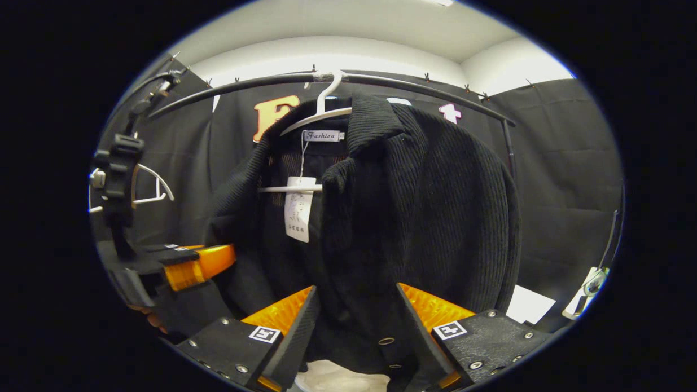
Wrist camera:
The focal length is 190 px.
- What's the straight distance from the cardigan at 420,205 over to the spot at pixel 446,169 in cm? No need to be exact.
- roughly 4 cm
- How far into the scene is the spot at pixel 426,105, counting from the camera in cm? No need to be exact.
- roughly 102 cm
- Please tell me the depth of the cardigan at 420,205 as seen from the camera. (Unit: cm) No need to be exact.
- roughly 15 cm
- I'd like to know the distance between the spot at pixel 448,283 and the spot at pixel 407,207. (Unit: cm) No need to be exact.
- roughly 10 cm
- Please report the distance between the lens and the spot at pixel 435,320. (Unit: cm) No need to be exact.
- roughly 7 cm
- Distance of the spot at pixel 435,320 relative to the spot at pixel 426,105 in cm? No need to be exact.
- roughly 133 cm
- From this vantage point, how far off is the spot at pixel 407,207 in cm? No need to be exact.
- roughly 15 cm
